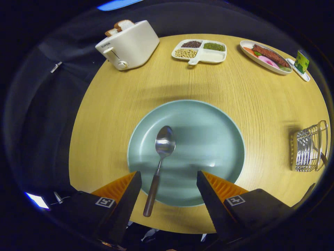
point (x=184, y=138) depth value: 0.20 meters
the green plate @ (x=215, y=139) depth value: 0.18 meters
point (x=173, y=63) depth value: 0.29 meters
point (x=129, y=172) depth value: 0.22 meters
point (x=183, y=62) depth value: 0.28 meters
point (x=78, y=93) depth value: 0.63 meters
